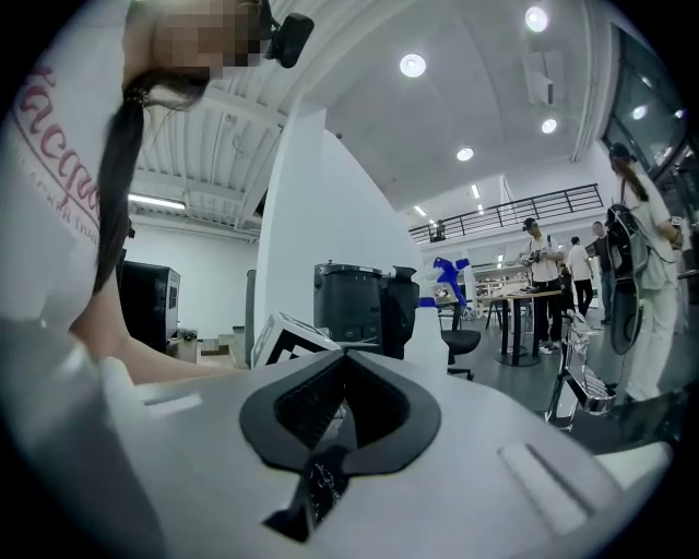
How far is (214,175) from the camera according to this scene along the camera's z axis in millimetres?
1786

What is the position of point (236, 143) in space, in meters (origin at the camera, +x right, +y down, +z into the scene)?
(-1.299, -1.515, 1.359)

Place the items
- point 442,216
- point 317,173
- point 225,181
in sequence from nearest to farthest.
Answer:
1. point 317,173
2. point 225,181
3. point 442,216

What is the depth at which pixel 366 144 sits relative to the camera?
14.360 feet

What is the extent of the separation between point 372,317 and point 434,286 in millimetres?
963

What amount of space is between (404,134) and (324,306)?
5.394 m

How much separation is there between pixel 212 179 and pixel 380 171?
17.676ft

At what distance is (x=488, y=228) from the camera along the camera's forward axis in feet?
14.226

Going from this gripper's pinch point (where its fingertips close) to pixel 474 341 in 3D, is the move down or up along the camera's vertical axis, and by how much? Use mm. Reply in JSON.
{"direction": "down", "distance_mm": 412}

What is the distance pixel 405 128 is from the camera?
3592 mm

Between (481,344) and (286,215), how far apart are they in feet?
9.823

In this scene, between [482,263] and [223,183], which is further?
[482,263]

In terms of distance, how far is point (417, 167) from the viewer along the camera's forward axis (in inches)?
196.76

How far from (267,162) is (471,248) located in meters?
5.416

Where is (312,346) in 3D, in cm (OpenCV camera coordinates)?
(-3.4, 6.6, 14.4)

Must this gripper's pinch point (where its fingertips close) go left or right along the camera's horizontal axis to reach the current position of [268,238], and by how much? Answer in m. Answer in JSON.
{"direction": "left", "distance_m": 0.346}

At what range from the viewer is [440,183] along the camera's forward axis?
5247 mm

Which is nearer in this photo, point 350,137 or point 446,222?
point 350,137

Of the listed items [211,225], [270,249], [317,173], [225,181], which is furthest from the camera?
[211,225]

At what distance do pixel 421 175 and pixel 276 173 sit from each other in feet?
20.850

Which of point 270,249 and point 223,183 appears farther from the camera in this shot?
point 223,183

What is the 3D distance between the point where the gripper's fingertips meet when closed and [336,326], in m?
0.973

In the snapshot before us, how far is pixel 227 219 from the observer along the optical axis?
3.150 meters

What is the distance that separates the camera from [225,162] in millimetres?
1609

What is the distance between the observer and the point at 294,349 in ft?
0.460

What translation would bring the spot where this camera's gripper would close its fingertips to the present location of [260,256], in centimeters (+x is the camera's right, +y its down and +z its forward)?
(-42.2, -14.8, 62.6)

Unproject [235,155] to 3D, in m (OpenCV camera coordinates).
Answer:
(-1.436, -1.509, 1.547)
